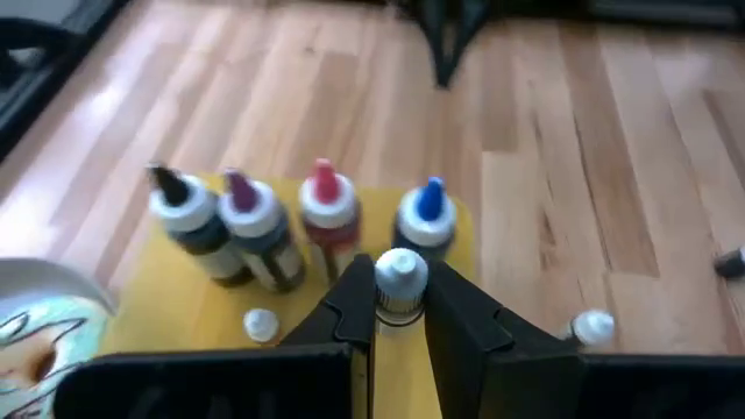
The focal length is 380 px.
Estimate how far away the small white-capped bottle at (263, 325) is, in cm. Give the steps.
True size ≈ 2.0 cm
Edge pixels: (242, 325), (278, 325)
Size in pixels = 278 - 242 = 36 px
Depth = focal length · true size / size in pixels = 380 · 2.0 / 36 = 21.1 cm
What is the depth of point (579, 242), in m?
0.289
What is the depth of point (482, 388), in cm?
6.3
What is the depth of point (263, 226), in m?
0.191
